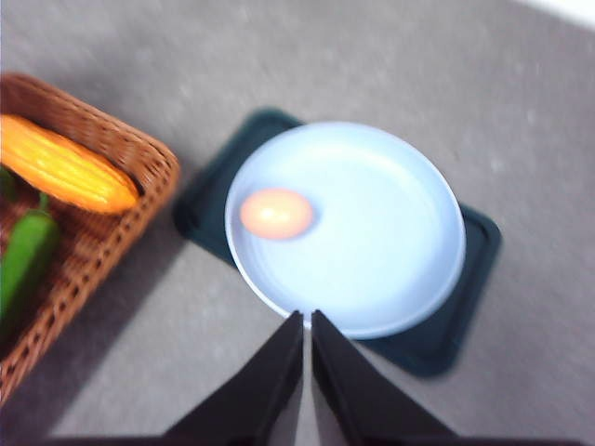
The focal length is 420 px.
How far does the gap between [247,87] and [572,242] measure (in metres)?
0.36

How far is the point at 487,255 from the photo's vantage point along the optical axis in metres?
0.38

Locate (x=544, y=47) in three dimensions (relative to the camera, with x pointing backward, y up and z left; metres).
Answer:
(-0.525, 0.217, -0.297)

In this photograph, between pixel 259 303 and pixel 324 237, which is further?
pixel 324 237

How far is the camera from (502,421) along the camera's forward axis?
1.048 ft

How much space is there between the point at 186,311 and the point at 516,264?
292 millimetres

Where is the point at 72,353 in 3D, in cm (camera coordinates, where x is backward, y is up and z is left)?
(-31.6, -9.8, 17.4)

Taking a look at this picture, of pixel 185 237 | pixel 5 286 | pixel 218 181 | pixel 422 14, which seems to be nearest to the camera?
pixel 5 286

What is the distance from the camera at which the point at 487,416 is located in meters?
0.32

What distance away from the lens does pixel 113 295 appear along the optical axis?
339 mm

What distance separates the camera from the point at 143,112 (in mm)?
429

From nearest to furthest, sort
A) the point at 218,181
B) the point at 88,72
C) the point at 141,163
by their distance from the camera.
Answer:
1. the point at 141,163
2. the point at 218,181
3. the point at 88,72

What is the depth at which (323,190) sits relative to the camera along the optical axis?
1.287 ft

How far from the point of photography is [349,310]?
343mm

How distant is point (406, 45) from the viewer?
0.51 meters

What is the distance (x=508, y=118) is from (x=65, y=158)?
1.431 feet

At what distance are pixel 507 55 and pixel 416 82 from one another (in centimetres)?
12.9

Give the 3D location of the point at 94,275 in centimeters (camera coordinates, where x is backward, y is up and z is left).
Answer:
(-28.3, -3.6, 14.1)

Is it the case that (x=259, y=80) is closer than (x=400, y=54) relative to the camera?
Yes

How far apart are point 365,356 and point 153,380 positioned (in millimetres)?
161

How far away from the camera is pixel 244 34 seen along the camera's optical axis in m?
0.49

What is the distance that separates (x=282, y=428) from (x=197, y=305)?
0.28 m

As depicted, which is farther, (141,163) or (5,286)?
(141,163)
